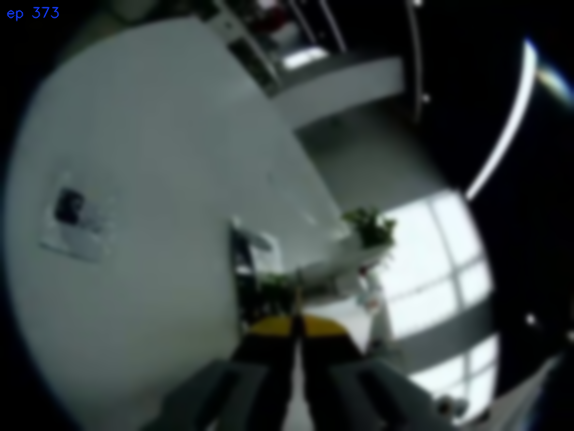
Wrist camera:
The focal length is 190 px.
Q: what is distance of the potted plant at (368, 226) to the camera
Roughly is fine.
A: 4 feet.
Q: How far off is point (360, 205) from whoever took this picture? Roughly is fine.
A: 8 feet.
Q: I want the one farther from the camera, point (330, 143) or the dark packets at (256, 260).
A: Point (330, 143).
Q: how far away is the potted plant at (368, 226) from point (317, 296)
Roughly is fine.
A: 3 feet.
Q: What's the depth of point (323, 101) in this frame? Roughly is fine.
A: 7 feet.
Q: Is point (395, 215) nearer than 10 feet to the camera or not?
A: Yes.
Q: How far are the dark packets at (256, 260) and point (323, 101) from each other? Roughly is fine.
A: 9 feet.
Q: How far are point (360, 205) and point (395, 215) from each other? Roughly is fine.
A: 2 feet.
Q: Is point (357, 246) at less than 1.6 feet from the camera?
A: No.
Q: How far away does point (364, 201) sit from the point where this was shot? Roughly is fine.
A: 8 feet.
